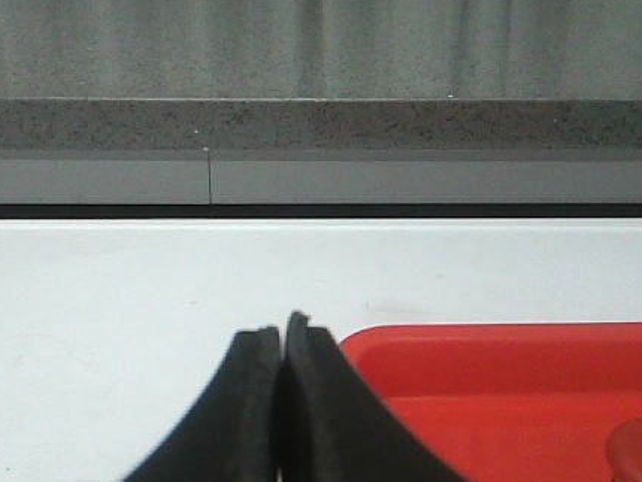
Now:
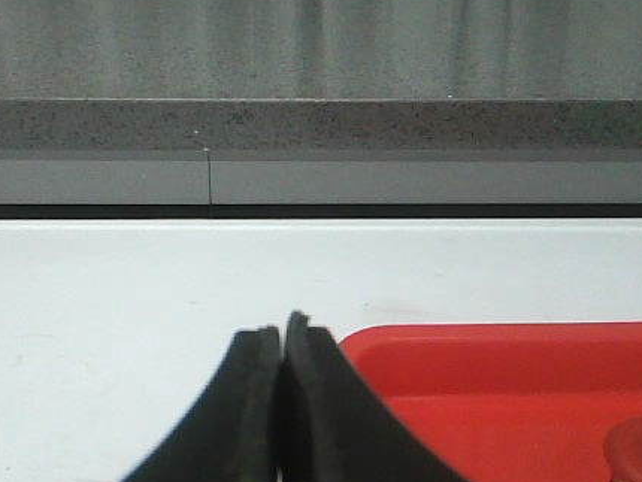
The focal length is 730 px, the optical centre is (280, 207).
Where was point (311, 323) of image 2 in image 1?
[311, 323]
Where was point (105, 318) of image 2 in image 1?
[105, 318]
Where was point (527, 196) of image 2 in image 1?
[528, 196]
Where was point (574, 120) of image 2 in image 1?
[574, 119]
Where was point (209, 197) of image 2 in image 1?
[209, 197]
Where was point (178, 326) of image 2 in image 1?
[178, 326]
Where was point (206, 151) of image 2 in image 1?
[206, 151]
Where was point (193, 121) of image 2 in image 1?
[193, 121]
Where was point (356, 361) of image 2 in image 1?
[356, 362]
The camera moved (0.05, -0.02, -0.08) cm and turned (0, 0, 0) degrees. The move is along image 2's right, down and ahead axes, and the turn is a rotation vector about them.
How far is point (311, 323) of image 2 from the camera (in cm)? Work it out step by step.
Match in image 1: (311, 323)
Lens distortion: small
With the camera's turn undone = (311, 323) rotated by (0, 0, 0) degrees = (311, 323)
Parallax in x = 311 - 311 = 0 px, too small to triangulate
Depth ≈ 44.3 cm
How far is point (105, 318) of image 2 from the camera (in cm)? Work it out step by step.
Match in image 1: (105, 318)
Lens distortion: small
With the camera's turn undone = (105, 318) rotated by (0, 0, 0) degrees = (105, 318)
Parallax in x = 105 - 105 = 0 px, too small to triangulate
Depth ≈ 44.7 cm
